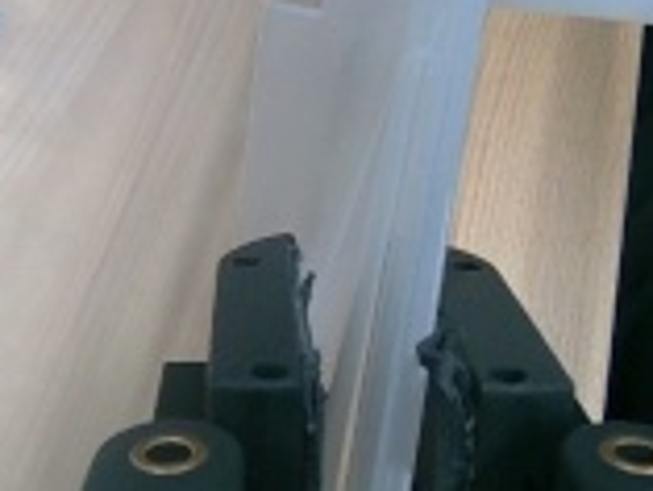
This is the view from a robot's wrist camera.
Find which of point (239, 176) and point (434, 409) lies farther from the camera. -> I'd go with point (239, 176).
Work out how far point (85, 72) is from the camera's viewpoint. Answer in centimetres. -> Looks like 21.5 centimetres.
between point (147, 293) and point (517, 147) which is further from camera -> That's point (517, 147).
